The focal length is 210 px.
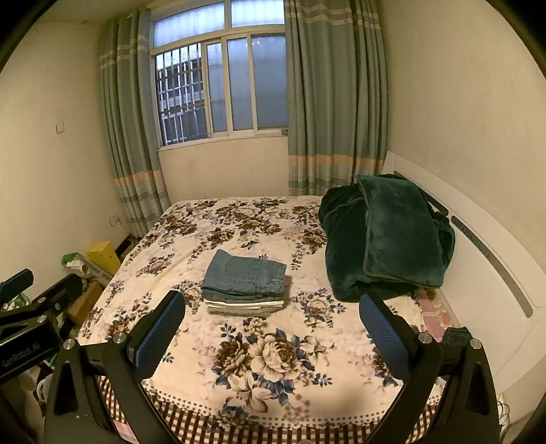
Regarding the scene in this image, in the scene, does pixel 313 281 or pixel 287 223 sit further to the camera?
pixel 287 223

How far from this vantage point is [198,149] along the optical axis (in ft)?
5.58

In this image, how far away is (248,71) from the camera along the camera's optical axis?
1.42 meters

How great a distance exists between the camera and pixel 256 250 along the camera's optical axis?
1125 mm

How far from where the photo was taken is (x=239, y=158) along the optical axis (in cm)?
174.1

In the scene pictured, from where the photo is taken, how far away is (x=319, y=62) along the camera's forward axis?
1210mm

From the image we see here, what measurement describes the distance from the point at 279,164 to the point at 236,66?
103.5 centimetres

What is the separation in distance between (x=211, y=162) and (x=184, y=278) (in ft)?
3.93

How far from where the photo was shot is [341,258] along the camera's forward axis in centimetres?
83.0

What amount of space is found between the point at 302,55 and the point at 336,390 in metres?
2.00

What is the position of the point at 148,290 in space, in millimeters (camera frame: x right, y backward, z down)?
(-633, -876, 298)

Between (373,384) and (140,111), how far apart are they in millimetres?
2460

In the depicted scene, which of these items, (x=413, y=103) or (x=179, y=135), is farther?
(x=179, y=135)

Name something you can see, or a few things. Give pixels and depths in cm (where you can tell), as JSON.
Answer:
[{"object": "folded jeans", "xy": [245, 273], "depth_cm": 79.6}, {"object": "dark cloth", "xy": [457, 334]}]

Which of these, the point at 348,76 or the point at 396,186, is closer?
the point at 396,186

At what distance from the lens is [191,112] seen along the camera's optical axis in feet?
5.47

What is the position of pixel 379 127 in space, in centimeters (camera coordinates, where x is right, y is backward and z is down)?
(90.5, -144.4, -89.6)

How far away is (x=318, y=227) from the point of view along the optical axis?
1272mm
